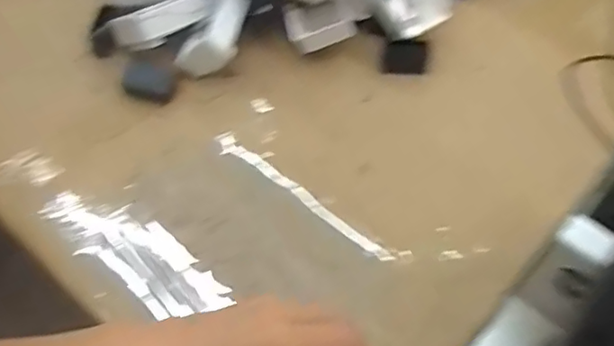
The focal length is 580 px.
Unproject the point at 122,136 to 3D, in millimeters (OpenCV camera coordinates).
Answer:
(-165, -33, 520)

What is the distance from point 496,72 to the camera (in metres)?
0.601

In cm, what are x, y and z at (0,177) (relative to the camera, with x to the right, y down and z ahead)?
(-25.4, 0.4, 48.0)

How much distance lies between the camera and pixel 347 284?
0.443m

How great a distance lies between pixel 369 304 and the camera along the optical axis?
1.424 ft

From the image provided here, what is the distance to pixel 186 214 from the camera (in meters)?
0.467

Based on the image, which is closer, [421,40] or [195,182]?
[195,182]

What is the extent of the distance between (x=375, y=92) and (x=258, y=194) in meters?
0.166

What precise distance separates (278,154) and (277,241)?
9.1cm

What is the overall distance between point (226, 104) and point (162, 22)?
97 millimetres

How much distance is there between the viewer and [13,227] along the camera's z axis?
46.5 centimetres

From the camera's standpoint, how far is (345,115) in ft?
1.782

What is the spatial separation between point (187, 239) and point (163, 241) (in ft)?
0.062

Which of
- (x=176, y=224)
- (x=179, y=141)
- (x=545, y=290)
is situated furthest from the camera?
(x=179, y=141)

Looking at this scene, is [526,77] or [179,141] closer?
[179,141]

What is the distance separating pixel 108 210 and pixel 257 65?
0.661 ft

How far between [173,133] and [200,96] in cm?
4.9

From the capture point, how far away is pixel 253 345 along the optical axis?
314 millimetres

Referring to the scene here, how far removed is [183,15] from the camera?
1.842 feet

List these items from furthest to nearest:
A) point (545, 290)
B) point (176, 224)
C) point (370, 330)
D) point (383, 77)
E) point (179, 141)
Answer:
1. point (383, 77)
2. point (179, 141)
3. point (176, 224)
4. point (370, 330)
5. point (545, 290)

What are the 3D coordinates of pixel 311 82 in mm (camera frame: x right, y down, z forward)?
(5, -88, 561)

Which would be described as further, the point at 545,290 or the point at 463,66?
the point at 463,66

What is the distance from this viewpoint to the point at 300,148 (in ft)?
1.710
